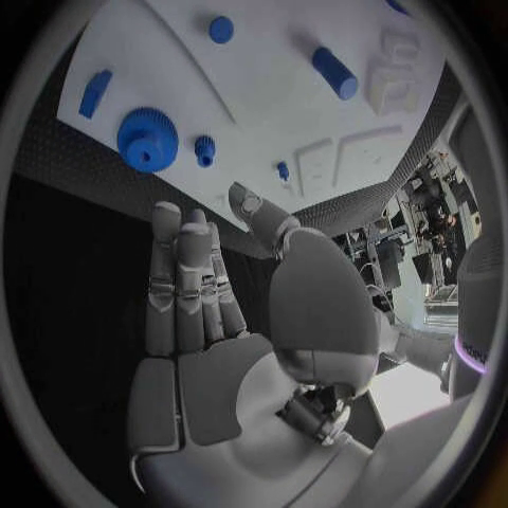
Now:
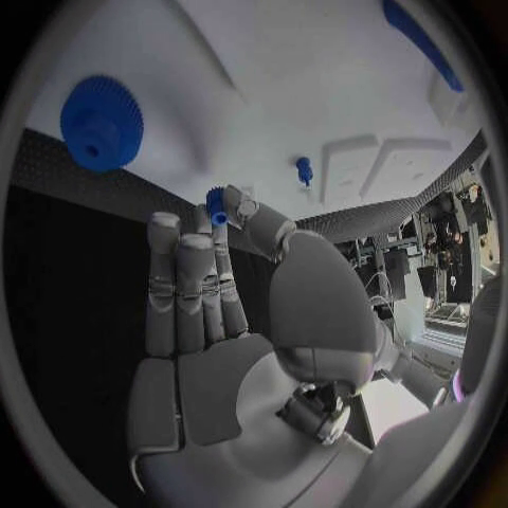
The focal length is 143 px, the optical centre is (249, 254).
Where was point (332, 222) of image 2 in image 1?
[317, 215]
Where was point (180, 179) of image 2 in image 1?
[194, 182]
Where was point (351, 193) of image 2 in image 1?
[324, 185]
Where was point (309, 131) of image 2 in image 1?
[282, 143]
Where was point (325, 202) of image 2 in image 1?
[305, 195]
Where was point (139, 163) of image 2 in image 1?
[165, 169]
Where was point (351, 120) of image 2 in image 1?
[310, 131]
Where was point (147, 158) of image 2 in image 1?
[173, 165]
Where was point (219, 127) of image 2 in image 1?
[224, 145]
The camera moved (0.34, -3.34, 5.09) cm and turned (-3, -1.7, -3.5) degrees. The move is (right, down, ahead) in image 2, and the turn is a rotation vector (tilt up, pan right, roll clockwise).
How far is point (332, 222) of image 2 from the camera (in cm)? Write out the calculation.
In image 1: (317, 215)
Lens distortion: too large to triangulate
Depth by eye: about 31.9 cm
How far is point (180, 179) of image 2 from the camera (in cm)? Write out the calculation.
In image 1: (194, 182)
Lens distortion: too large to triangulate
Depth by eye: about 12.8 cm
